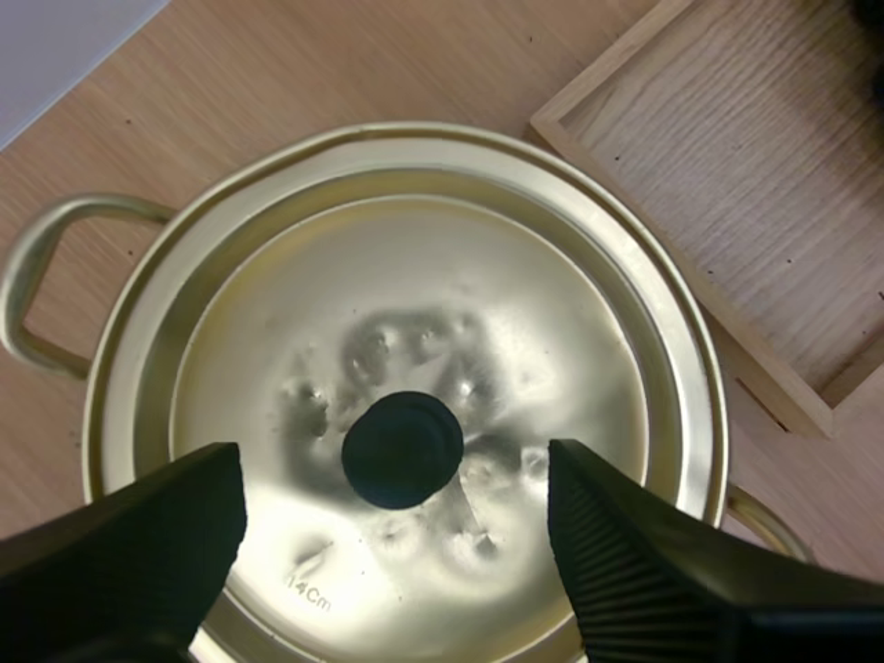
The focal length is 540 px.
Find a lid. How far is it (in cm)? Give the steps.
Position in the image: (439, 261)
Edges: (90, 394), (719, 391)
Apparent size = sqrt((719 - 90)**2 + (394 - 391)**2) = 629 px
Physical size ~ 16.7 cm
Depth = focal length * physical size / apparent size = 540 * 16.7 / 629 = 14.3 cm
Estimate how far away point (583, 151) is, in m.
0.198
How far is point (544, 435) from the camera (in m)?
0.142
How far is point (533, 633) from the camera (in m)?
0.143
